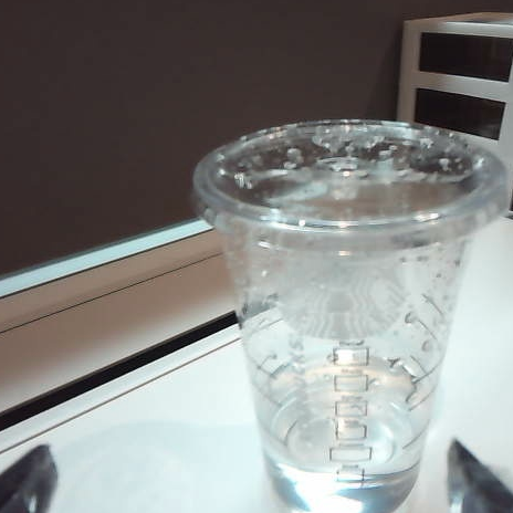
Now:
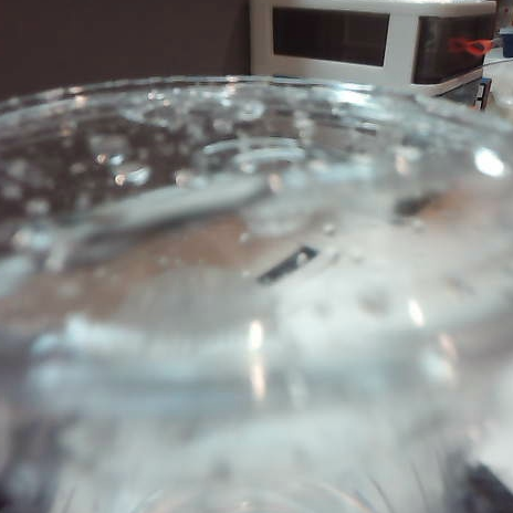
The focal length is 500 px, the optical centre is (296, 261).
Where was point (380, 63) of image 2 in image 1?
[506, 80]
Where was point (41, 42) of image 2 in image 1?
[245, 70]
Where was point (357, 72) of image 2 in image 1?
[487, 86]
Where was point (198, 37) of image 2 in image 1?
[357, 59]
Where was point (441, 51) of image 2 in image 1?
out of view
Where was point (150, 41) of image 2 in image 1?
[320, 65]
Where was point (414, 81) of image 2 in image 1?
out of view
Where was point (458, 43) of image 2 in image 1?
out of view
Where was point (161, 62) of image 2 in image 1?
[326, 80]
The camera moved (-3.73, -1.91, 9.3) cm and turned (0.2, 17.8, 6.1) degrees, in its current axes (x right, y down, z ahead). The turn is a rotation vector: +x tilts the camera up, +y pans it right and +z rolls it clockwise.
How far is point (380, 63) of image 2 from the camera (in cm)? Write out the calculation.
Match in image 1: (506, 80)
Lens distortion: small
With the camera's turn undone = (506, 80) rotated by (-0.2, -17.8, -6.1) degrees = (321, 83)
Shift in x = 321 − 380 = -59 px
Pixels from centre = 321 − 296 = 25 px
Depth = (focal length × move right − pixels from centre × move ahead) ÷ shift = (500 × (-3.73) − 25 × 9.3) ÷ (-59) = (-1865 − 232.5) ÷ (-59) = -2097.5 ÷ (-59) = 35.6 cm
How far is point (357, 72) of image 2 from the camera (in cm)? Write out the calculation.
Match in image 1: (487, 86)
Lens distortion: small
With the camera's turn undone = (487, 86) rotated by (-0.2, -17.8, -6.1) degrees = (305, 88)
Shift in x = 305 − 357 = -52 px
Pixels from centre = 305 − 296 = 9 px
Depth = (focal length × move right − pixels from centre × move ahead) ÷ shift = (500 × (-3.73) − 9 × 9.3) ÷ (-52) = (-1865 − 83.7) ÷ (-52) = -1948.7 ÷ (-52) = 37.5 cm
